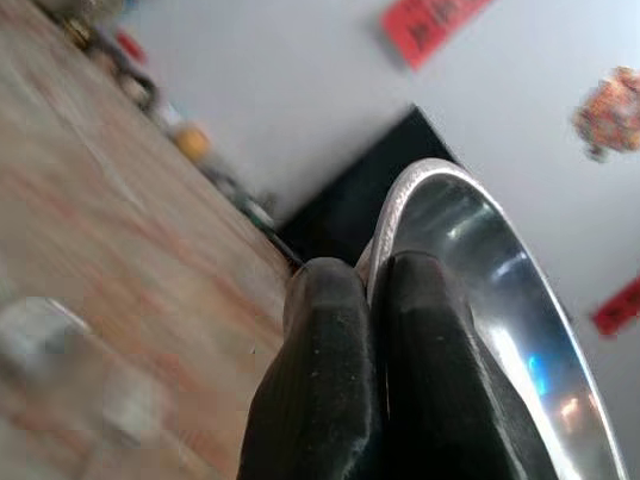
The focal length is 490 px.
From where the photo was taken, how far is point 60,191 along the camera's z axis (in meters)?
0.425

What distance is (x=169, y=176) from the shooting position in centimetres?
74.9

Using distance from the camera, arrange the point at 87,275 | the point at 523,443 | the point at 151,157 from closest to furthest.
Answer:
the point at 523,443 → the point at 87,275 → the point at 151,157

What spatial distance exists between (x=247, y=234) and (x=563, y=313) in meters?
0.684

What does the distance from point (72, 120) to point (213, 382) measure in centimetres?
35.6

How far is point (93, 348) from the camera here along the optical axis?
309 mm

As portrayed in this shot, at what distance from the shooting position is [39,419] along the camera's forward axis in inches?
9.48

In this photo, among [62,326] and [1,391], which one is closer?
[1,391]

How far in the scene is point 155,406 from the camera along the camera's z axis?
318 mm

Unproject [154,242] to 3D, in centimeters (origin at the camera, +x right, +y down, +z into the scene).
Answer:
(-17.1, 0.3, 50.9)

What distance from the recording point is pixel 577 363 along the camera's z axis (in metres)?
0.215

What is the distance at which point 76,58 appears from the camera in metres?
0.773

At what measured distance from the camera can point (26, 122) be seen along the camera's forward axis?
18.48 inches

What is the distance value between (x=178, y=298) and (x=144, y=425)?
0.179 m

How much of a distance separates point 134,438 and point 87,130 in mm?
419

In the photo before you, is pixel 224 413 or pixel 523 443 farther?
pixel 224 413

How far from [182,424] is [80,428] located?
0.084 m

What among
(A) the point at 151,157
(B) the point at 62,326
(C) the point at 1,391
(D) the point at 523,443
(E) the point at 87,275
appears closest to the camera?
(D) the point at 523,443

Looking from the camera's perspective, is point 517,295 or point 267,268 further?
point 267,268

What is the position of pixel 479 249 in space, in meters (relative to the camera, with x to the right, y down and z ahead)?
(0.066, 0.004, 0.199)

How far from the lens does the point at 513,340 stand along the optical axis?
214 mm

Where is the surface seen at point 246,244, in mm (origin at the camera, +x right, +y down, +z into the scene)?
(-122, 9, 813)

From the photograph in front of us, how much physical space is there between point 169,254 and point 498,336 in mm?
392
